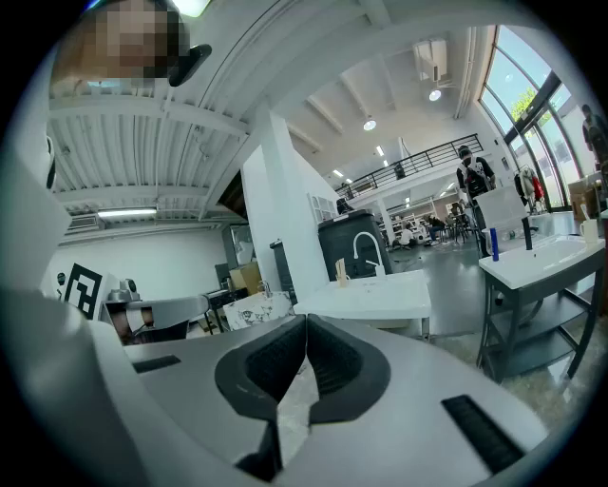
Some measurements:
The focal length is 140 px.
is the spot at 208,248 closer than 200 centimetres to the camera
No.

is the spot at 296,133 closer than 1000 centimetres to the camera
Yes.

is the spot at 180,225 closer than 130 centimetres to the camera
No.

is the spot at 264,199 closer than 100 centimetres to the camera
No.

